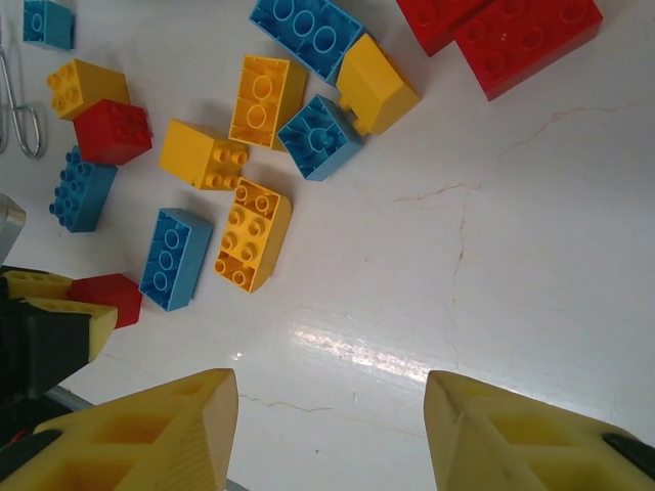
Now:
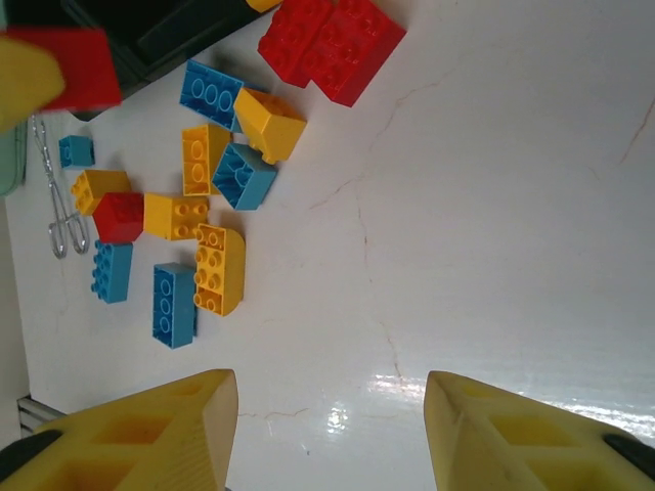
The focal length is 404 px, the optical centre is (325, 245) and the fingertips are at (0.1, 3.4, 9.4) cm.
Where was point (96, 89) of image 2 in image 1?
out of view
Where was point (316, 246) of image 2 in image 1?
[392, 244]
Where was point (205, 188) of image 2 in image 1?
[262, 139]
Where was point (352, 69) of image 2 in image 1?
[526, 60]
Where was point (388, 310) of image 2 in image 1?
[465, 334]
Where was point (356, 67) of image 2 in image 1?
[532, 59]
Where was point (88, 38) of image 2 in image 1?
out of view
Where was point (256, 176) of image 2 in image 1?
[346, 147]
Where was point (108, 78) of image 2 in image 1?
out of view
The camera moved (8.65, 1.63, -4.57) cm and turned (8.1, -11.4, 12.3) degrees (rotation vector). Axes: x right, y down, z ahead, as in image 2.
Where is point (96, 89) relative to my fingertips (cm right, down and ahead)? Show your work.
Same point in image 1: out of view, so can't triangulate
Estimated depth ≈ 18.0 cm
Right of the camera ≈ -10.3 cm
Down from the camera ≈ -7.1 cm
From the fingertips = (right, down, depth) - fingertips = (-10.3, -7.1, 18.0) - (0.1, 3.4, 9.4) = (-10.4, -10.5, 8.6) cm
Between the fingers? no
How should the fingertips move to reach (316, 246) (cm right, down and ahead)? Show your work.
Same point in image 1: (392, 244)
Lens distortion: small
Without the rotation = (392, 244) rotated by (-8.1, 11.4, -12.3) degrees = (483, 279)
Disparity in x = 483 - 316 = 167 px
Pixels from centre = 483 - 325 = 158 px
Depth = (focal length · move right - pixels from centre · move ahead) / disparity = (404 · 8.65 - 158 · (-4.57)) / 167 = (3494.6 - (-722.06)) / 167 = 4216.66 / 167 = 25.2 cm
Right of the camera = (x - centre x) · depth / focal length = (316 - 325) · 25.2 / 404 = -0.6 cm
Down from the camera = (y - centre y) · depth / focal length = (246 - 245) · 25.2 / 404 = 0.1 cm
From the fingertips = (right, down, depth) - fingertips = (-0.6, 0.1, 25.2) - (0.1, 3.4, 9.4) = (-0.7, -3.3, 15.8) cm
Between the fingers? no
